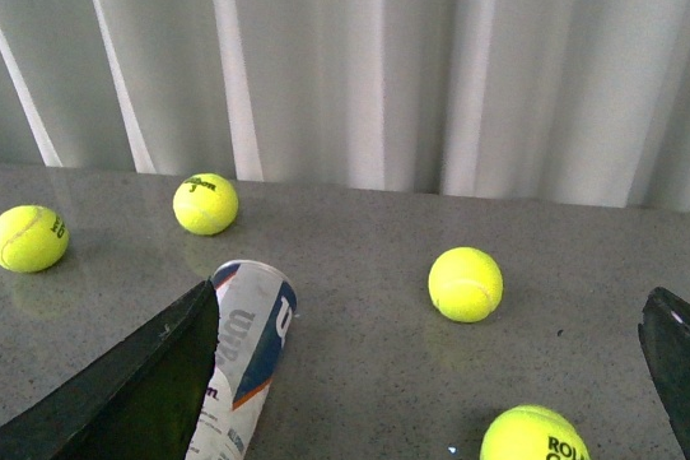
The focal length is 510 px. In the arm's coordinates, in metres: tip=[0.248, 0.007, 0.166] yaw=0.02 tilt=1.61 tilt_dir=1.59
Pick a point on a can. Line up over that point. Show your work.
Can: pixel (256, 296)
Spot straight below the gripper: below the picture
Gap right in the picture ≈ -0.105 m
Gap up in the picture ≈ 0.226 m
Picture right, in the arm's axes = (cos(yaw), sin(yaw)) = (cos(0.02), sin(0.02)) = (1.000, 0.020)
Picture up, in the arm's axes = (-sin(yaw), cos(yaw)) = (-0.020, 1.000)
Move = gap right · picture right + gap up · picture up = -0.105 · (1.000, 0.020) + 0.226 · (-0.020, 1.000) = (-0.110, 0.224) m
New position = tip + move = (0.248, 0.007) + (-0.110, 0.224) = (0.138, 0.231) m
Distance to move = √((-0.110)² + 0.224²) = 0.250 m
Lined up before moving (within 0.02 m)? 0.250 ≥ 0.02, so no
